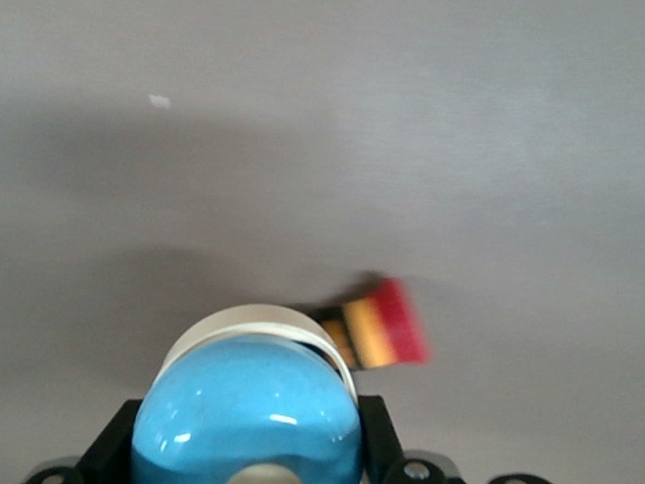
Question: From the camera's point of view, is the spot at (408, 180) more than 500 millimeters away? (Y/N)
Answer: N

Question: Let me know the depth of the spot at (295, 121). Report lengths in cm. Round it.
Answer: 22

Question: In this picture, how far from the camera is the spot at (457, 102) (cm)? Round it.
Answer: 23

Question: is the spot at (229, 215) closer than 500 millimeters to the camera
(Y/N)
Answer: Y

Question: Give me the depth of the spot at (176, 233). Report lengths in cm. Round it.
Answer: 23

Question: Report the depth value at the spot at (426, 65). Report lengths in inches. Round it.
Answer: 9

